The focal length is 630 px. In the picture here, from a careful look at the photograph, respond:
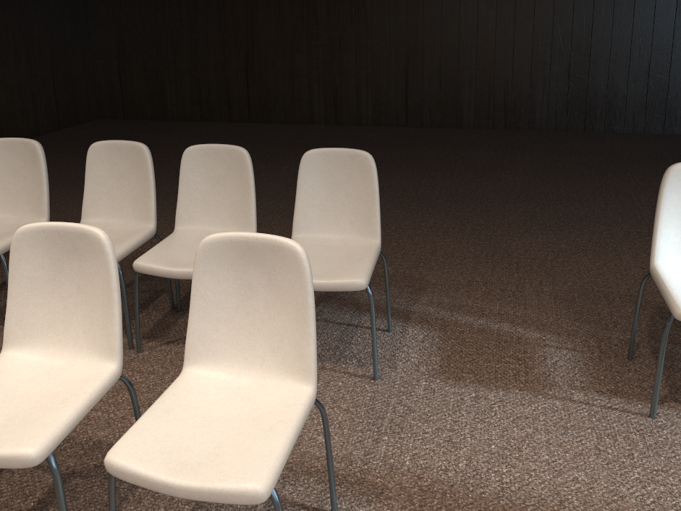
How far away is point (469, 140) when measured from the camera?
23.4ft

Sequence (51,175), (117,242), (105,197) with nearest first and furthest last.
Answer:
(117,242) < (105,197) < (51,175)

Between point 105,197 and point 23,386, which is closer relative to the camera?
point 23,386

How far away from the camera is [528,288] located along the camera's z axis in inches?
142

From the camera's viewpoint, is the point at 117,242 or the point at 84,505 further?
the point at 117,242

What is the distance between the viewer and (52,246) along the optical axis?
6.83 ft

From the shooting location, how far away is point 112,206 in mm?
3330

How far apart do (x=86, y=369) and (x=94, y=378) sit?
8cm

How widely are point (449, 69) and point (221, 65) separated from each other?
3016mm

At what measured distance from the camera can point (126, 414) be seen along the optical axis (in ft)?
8.65

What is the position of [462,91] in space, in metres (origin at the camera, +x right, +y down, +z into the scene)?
(1.50, -2.00, 7.60)

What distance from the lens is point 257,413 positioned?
1.86 metres

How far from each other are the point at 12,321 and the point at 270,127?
6286 mm

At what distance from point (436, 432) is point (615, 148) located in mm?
5183

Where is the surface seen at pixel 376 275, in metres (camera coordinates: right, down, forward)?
(0.21, 0.11, 3.80)

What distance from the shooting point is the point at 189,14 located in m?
8.06

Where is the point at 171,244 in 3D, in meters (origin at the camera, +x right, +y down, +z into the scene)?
(-0.81, -0.06, 3.04)

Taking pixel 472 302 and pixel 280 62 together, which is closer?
pixel 472 302

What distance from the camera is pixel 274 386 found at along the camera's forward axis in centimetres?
196

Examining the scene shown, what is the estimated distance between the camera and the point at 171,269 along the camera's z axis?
2792mm

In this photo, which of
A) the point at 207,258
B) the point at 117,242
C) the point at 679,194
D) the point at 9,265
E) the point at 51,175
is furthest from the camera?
the point at 51,175

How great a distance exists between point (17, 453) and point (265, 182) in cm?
416

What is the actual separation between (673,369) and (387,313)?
1.26 m
